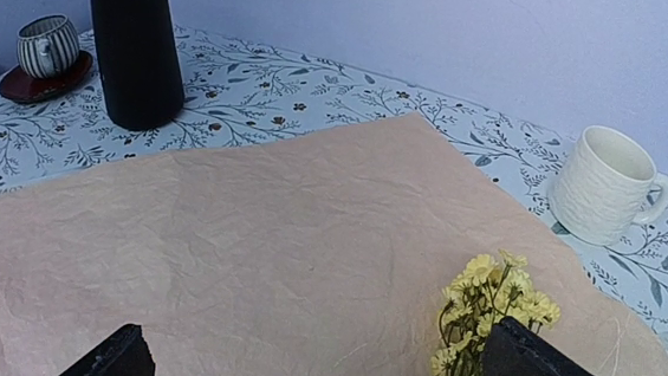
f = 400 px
Q: Does nudging the cream mug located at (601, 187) on its right side, as the camera sees it, move it farther or closer, relative to the vase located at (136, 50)?
[a] farther
[b] closer
A: [b] closer
Q: If someone at the camera is told to take the leftmost of the two, which do they pick, the cream mug or the vase?
[a] the vase
[b] the cream mug
A: [a] the vase
Q: If the photo is rotated 90 degrees clockwise, which ends up farther left: the vase or the cream mug?
[a] the vase
[b] the cream mug
A: [b] the cream mug
